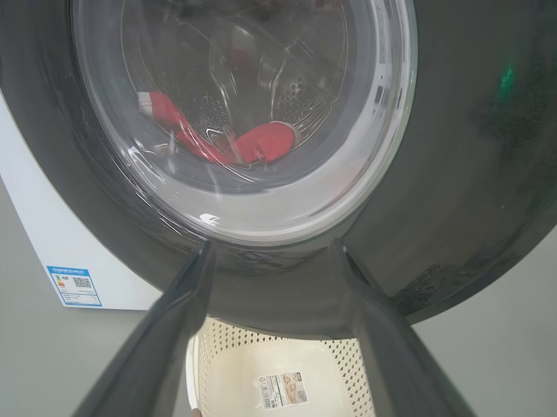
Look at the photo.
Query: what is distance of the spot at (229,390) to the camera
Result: 45.8 cm
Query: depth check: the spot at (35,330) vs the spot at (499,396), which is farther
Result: the spot at (499,396)
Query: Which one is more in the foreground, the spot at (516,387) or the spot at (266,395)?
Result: the spot at (266,395)
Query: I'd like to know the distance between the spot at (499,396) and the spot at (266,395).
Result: 51.3 cm
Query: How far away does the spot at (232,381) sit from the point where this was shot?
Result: 47.1 cm
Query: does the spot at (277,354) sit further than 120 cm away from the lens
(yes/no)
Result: no
